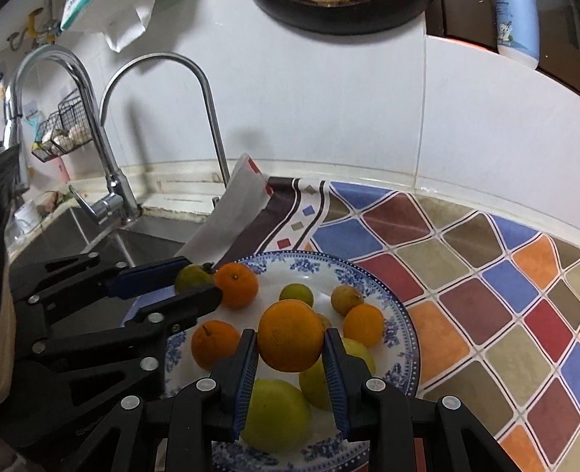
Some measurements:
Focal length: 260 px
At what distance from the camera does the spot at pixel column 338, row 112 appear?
30 centimetres

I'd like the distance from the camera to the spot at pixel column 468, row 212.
27 centimetres

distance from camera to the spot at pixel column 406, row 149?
29 centimetres

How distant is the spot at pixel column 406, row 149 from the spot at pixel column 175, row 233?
36 centimetres

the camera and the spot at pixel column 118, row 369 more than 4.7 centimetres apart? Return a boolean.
true

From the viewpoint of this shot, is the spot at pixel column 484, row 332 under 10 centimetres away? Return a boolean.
false

